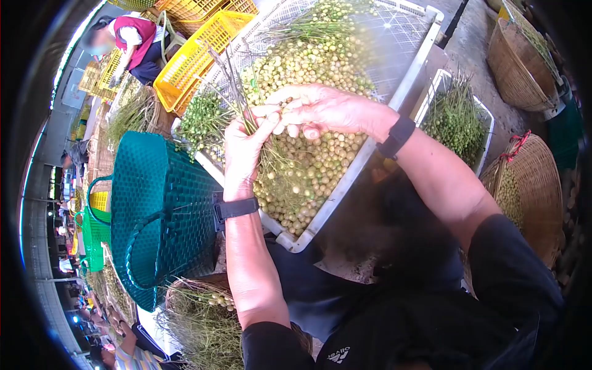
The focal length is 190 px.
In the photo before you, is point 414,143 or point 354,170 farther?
point 354,170

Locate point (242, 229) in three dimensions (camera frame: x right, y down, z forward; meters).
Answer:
(-0.086, 0.069, 0.263)

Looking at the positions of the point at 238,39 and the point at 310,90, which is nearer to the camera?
the point at 310,90

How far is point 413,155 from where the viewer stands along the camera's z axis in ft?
0.690

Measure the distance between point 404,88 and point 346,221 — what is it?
511 mm

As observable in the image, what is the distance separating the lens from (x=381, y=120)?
0.697 ft

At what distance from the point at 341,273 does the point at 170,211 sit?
653 millimetres

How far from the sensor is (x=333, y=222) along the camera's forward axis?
2.343ft

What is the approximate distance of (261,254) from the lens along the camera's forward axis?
0.269 metres

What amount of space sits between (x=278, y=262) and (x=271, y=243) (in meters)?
0.045

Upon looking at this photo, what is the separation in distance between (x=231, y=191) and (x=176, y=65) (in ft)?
3.414

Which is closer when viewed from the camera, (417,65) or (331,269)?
(417,65)

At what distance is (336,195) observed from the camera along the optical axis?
0.379m

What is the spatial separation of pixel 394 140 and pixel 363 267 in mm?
608

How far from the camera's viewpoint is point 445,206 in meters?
0.198

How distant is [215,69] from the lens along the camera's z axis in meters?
0.526

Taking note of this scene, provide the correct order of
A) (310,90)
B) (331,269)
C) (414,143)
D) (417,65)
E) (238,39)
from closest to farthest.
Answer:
1. (414,143)
2. (310,90)
3. (417,65)
4. (238,39)
5. (331,269)

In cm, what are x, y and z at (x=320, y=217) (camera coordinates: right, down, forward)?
(4.0, 7.4, 38.8)

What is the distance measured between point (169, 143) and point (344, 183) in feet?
1.594

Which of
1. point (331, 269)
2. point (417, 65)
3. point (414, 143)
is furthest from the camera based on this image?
point (331, 269)

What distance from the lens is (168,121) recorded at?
731mm

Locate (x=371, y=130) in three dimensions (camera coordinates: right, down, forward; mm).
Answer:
(92, -67, 231)

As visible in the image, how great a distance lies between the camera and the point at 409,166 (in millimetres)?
225
